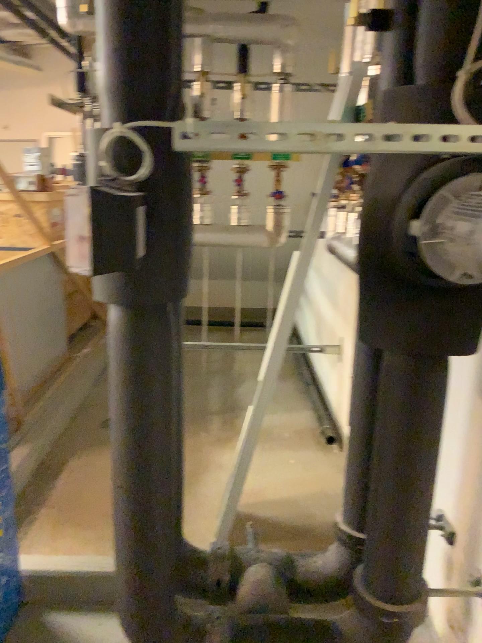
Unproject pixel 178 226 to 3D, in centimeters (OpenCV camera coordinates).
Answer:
(-13, -18, 110)

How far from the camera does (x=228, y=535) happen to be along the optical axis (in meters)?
2.29

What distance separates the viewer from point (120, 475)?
1.23 meters

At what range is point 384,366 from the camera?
1193 mm

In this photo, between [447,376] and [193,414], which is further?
[193,414]

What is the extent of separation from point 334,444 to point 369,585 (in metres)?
1.93

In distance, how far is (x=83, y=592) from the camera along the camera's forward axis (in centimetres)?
198

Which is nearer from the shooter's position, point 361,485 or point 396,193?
point 396,193

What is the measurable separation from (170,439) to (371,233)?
669 millimetres

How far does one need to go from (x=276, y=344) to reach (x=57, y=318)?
3.00 meters

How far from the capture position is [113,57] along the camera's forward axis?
1.02m

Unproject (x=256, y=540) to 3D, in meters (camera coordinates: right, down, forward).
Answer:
(0.07, 0.98, 2.31)

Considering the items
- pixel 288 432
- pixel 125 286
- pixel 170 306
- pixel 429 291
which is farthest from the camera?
pixel 288 432

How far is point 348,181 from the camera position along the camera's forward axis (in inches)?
80.3

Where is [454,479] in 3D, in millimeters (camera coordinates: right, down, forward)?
(658, 507, 1635)

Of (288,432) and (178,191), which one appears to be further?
(288,432)

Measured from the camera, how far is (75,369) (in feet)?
13.1

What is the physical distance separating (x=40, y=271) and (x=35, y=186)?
0.77 m

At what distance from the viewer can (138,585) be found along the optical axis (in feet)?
4.37

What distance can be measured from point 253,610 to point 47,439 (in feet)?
6.39

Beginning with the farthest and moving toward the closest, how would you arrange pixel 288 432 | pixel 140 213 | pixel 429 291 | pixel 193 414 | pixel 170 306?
pixel 193 414 → pixel 288 432 → pixel 170 306 → pixel 429 291 → pixel 140 213

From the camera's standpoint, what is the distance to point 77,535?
2.33 metres

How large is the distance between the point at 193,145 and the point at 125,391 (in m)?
0.55
